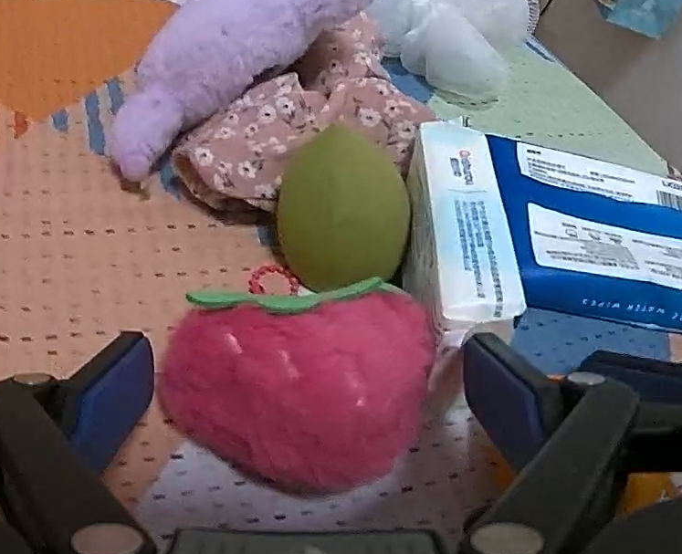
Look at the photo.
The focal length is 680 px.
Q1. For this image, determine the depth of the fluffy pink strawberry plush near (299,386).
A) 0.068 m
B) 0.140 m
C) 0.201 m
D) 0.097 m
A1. B

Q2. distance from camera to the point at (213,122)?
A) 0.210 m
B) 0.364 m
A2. A

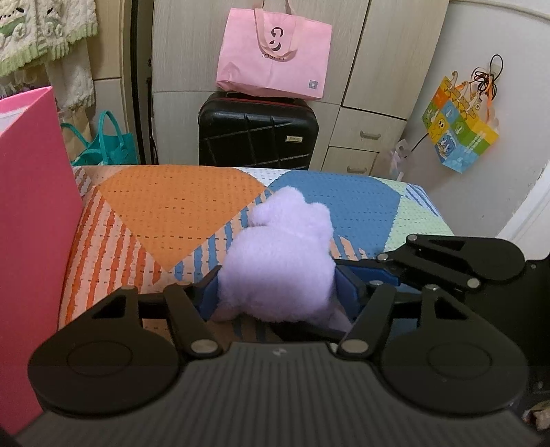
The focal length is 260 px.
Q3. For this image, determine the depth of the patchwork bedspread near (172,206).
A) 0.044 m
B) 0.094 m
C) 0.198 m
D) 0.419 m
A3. C

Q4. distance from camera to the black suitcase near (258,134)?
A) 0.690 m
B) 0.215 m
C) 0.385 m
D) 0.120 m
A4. A

